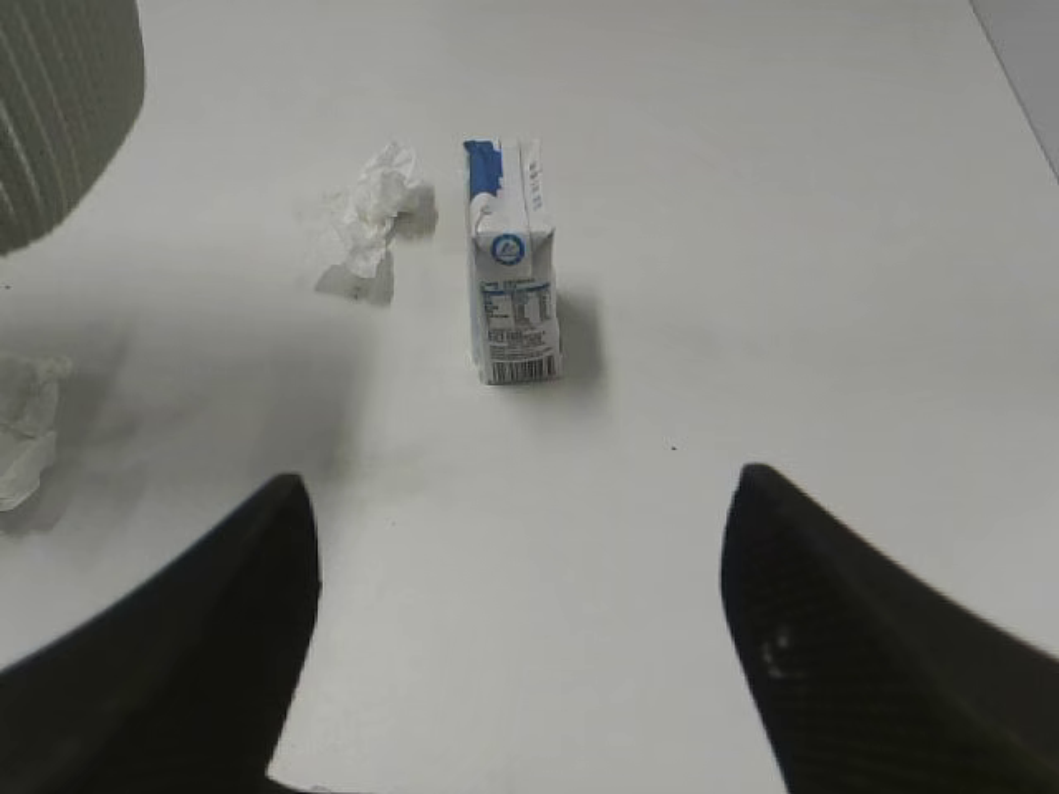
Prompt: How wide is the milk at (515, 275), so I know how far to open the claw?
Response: 1.3 in

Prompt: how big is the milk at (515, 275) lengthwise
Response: 4.3 in

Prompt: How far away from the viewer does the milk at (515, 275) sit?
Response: 12.6 in

